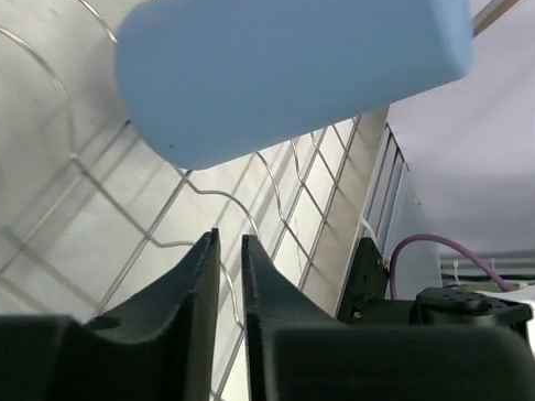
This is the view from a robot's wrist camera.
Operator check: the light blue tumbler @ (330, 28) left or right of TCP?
right
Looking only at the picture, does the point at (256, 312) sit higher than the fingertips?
no
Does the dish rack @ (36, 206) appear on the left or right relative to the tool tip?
left
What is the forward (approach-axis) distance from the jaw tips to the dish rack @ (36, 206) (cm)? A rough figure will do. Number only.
4
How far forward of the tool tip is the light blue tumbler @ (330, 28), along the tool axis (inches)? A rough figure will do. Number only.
2
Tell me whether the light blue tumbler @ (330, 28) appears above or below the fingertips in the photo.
above
